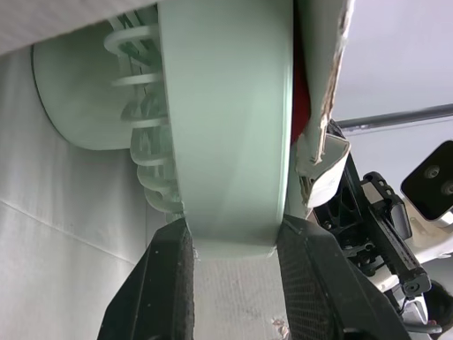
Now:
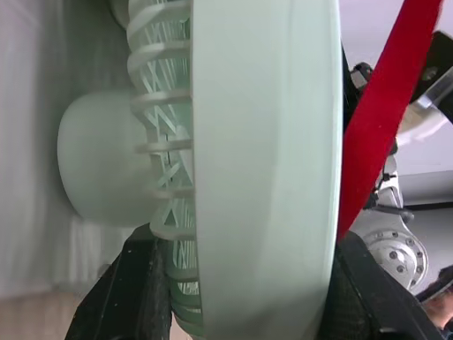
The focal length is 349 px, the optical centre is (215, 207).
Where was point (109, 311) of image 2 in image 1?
on the gripper
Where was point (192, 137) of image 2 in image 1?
moved
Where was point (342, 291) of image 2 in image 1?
on the gripper
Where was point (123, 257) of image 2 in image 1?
on the gripper
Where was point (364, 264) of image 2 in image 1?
on the gripper
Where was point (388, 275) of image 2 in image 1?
on the gripper
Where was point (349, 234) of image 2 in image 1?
on the gripper
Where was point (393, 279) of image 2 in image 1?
on the gripper
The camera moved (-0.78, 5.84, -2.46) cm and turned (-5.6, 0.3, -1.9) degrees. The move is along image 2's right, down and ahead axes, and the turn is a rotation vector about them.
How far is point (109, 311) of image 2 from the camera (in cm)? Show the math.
Same point in image 1: it moves with the camera, so can't triangulate
Depth: about 6.1 cm
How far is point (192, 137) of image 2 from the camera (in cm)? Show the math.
Same point in image 1: it moved, so can't triangulate
Depth: about 6.0 cm
